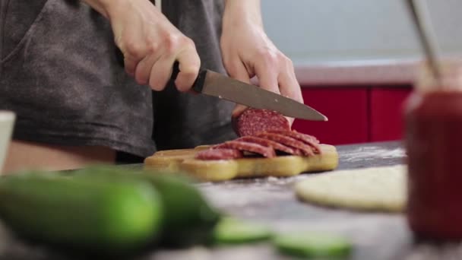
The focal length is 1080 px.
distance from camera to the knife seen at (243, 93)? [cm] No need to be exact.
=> 165 cm
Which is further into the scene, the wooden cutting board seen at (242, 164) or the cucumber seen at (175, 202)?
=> the wooden cutting board
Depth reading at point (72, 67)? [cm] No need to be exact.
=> 184 cm
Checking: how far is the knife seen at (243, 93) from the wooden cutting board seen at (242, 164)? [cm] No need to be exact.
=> 24 cm
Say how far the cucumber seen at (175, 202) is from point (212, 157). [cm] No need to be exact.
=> 45 cm
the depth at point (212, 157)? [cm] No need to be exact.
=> 144 cm
